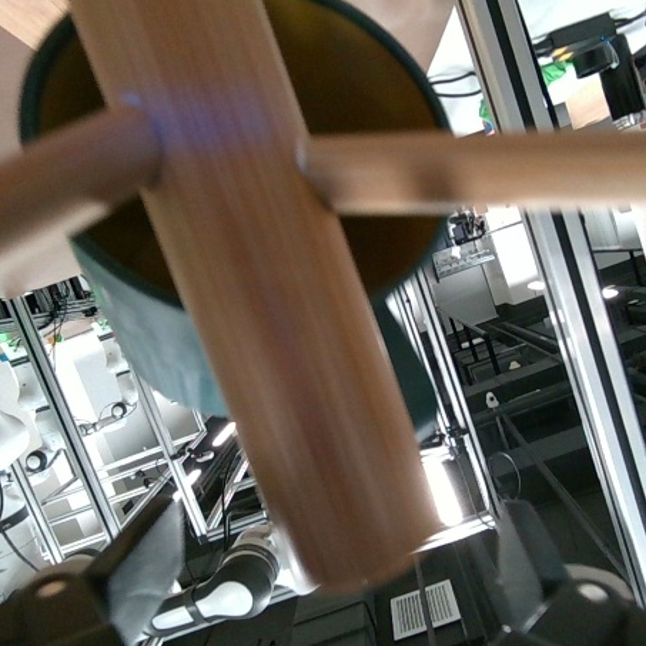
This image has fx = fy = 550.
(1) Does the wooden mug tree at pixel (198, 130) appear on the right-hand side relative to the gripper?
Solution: No.
